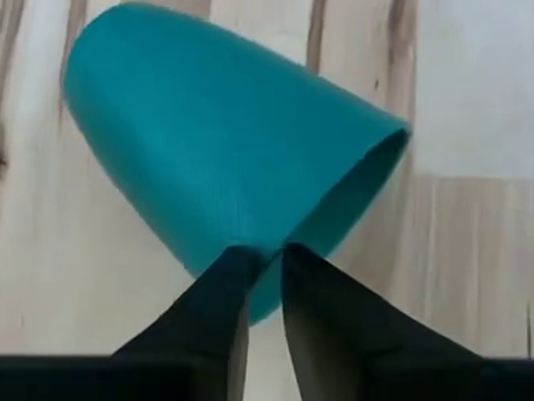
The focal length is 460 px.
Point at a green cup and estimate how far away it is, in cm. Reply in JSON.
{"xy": [207, 128], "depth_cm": 12.3}
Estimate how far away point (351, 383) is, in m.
0.058
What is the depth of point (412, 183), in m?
0.178
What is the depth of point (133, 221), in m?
0.195
